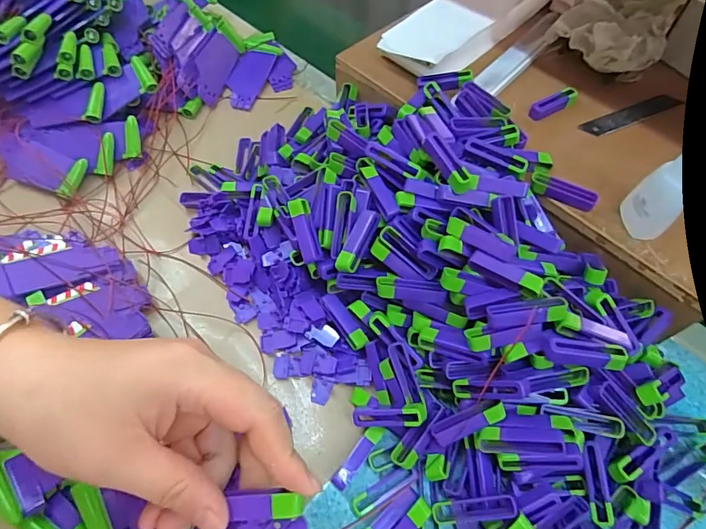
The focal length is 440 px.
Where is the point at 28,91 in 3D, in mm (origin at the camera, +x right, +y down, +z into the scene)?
(-288, -154, 394)

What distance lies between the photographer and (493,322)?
269mm

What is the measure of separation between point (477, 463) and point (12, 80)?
0.479 m

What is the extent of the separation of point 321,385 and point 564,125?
0.283m

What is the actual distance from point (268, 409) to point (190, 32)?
416 millimetres

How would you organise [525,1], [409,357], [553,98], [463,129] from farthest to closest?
[525,1], [553,98], [463,129], [409,357]

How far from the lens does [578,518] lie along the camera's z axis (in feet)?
0.835

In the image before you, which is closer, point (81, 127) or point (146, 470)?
point (146, 470)

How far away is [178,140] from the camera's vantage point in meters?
0.425

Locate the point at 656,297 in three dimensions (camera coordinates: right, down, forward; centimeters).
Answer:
(20.8, 2.3, 30.4)

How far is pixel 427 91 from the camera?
1.145 feet

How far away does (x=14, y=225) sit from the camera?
1.202 ft

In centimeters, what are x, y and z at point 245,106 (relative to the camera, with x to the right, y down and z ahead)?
(-10.9, -16.0, 44.9)

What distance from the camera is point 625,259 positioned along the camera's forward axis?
1.001ft

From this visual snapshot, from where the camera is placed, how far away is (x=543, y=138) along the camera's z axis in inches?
13.88

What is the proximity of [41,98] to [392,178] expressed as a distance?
0.331 meters

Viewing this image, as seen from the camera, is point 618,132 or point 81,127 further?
point 81,127

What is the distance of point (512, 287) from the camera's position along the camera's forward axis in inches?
10.71

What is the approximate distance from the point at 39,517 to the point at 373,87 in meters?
0.385

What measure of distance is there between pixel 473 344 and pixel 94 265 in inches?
10.88

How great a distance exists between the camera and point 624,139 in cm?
35.4

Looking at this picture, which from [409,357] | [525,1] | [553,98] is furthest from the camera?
[525,1]

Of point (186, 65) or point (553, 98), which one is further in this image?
point (186, 65)
